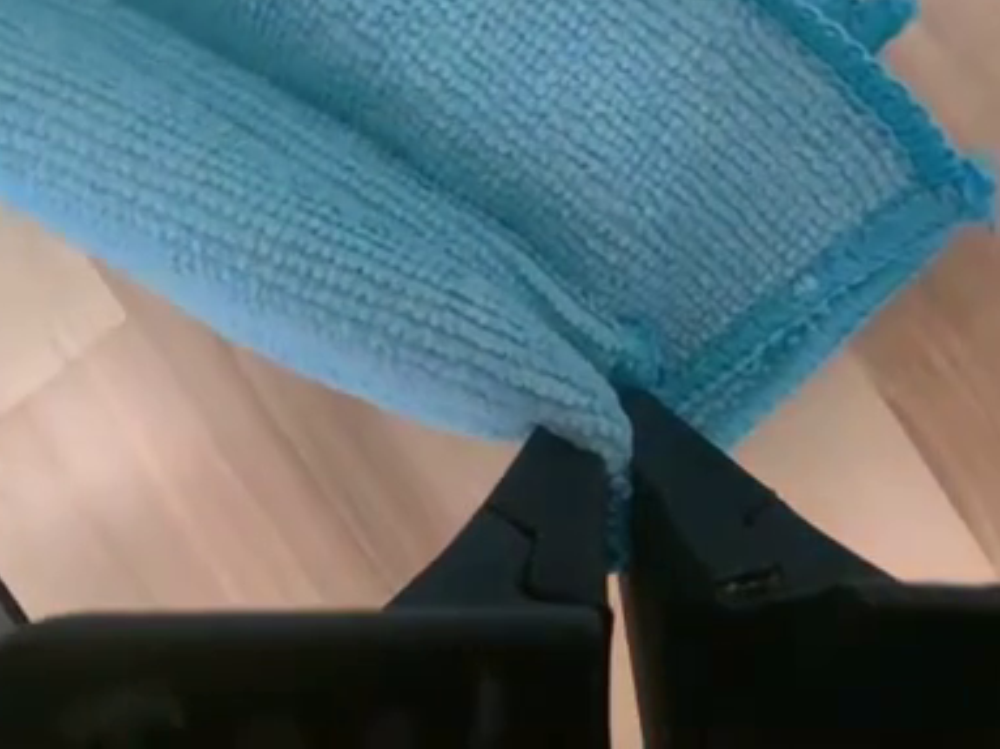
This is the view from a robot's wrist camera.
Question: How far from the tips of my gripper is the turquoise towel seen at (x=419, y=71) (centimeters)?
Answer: ~5.5 centimeters

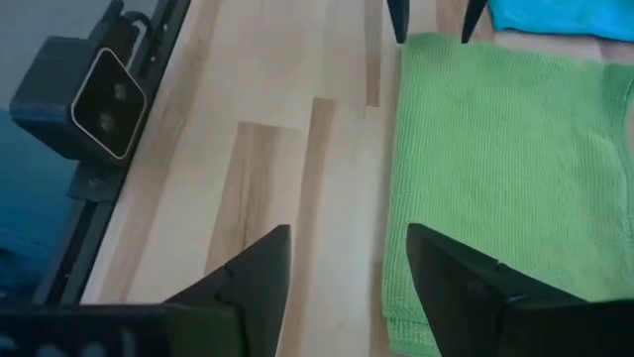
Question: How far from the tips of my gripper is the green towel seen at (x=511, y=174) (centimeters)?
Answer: ~14.5 centimeters

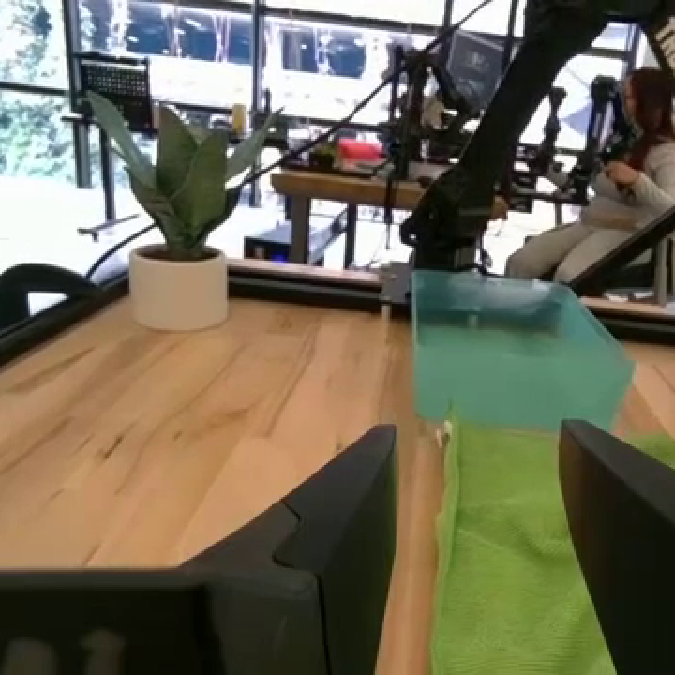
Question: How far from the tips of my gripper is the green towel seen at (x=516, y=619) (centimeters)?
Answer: ~23.5 centimeters

